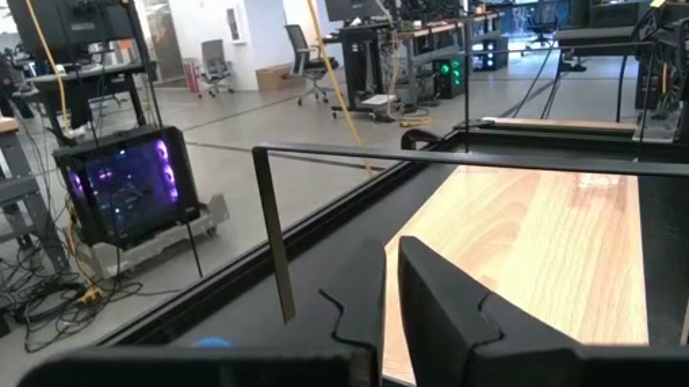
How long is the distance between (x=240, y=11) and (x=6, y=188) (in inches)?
165.29

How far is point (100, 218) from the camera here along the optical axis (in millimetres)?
2260

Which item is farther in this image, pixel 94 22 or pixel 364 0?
pixel 364 0

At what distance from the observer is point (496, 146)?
0.76 meters

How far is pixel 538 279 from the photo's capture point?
34.0cm

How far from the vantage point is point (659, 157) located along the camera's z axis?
0.61m

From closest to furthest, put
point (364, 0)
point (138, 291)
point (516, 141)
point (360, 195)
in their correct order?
point (360, 195), point (516, 141), point (138, 291), point (364, 0)

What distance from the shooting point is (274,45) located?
225.90 inches

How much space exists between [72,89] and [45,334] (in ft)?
4.16

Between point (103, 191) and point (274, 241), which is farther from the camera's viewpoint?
point (103, 191)

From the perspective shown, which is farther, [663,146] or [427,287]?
[663,146]

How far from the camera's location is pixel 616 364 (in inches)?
1.38

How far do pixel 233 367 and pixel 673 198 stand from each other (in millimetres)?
616

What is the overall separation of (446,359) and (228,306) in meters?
0.39

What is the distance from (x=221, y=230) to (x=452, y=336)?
2.74 meters

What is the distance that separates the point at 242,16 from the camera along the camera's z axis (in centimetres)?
545.2

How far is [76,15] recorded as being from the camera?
2.16 metres

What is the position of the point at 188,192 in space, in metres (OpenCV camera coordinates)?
(-0.914, -0.005, 2.586)

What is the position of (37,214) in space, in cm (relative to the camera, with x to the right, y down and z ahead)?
(-146.8, 10.0, 210.0)

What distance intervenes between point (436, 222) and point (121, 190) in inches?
89.12

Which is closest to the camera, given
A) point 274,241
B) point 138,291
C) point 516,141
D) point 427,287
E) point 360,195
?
point 427,287

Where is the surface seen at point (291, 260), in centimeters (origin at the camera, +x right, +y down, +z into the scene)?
(-5.9, 7.4, 49.1)

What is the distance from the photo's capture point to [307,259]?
490 millimetres
